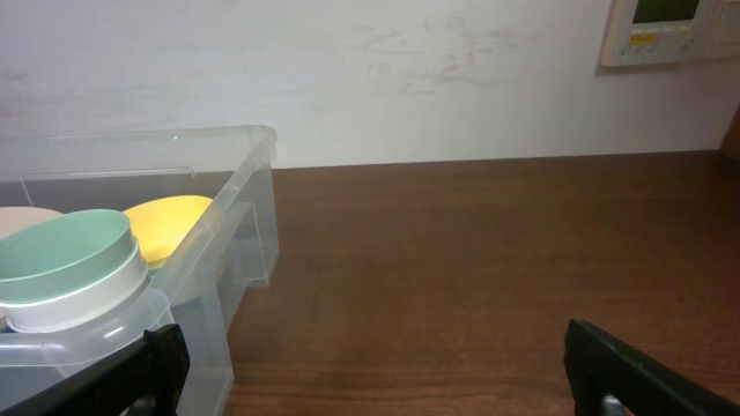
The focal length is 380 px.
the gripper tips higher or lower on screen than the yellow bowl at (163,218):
lower
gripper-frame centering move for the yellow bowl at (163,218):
left: 8 in, then down: 4 in
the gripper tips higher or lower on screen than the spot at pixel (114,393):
higher
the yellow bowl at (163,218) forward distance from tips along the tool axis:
11 in
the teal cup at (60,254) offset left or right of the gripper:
left: 8 in
